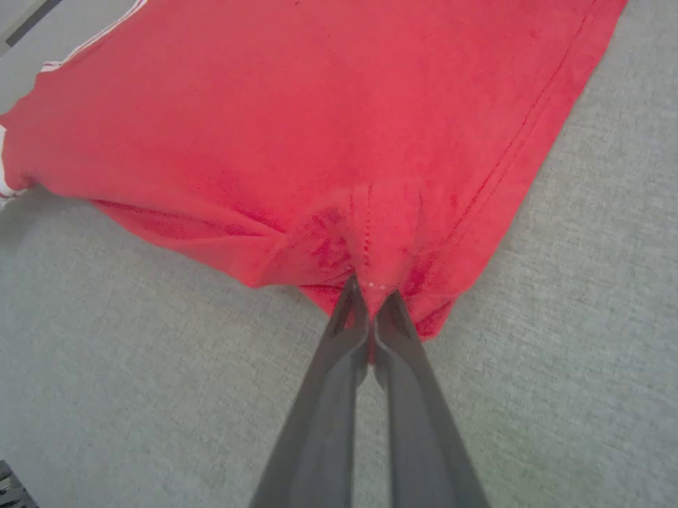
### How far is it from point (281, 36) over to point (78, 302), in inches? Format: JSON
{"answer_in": 8.7}

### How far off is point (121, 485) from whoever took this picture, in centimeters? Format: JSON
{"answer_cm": 17.3}

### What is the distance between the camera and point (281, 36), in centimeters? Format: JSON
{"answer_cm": 24.5}

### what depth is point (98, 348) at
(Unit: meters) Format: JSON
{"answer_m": 0.205}

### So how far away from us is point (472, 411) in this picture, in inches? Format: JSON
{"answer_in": 5.1}

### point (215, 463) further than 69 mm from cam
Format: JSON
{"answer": true}

